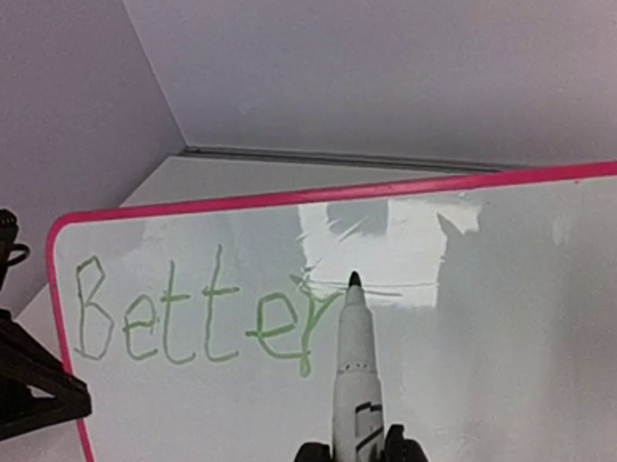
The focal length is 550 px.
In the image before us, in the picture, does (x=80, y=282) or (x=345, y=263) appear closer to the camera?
(x=345, y=263)

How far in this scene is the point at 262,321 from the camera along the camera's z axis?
0.264 metres

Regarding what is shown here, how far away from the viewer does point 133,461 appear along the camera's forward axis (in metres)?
0.302

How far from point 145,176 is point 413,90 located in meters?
0.488

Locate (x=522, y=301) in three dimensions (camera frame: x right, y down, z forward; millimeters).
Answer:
(90, 31, 220)

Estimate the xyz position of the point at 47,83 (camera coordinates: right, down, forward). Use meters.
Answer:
(-0.380, -0.204, 0.711)

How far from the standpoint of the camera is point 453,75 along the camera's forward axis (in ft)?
1.951

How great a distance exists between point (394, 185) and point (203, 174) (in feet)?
2.043

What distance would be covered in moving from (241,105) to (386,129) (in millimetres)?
241

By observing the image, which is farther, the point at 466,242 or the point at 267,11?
the point at 267,11

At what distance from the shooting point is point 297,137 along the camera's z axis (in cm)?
80.3

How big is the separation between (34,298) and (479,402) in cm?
66.7

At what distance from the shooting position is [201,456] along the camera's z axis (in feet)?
0.931

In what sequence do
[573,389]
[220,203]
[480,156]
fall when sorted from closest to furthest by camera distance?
[573,389], [220,203], [480,156]

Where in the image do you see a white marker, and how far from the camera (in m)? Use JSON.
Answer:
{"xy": [354, 357], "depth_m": 0.116}

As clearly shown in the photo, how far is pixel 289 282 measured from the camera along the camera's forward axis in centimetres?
25.8

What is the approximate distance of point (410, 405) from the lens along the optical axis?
0.787 feet

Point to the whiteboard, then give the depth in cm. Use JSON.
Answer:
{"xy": [561, 330], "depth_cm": 21.4}

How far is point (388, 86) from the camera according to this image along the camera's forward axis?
2.145 ft
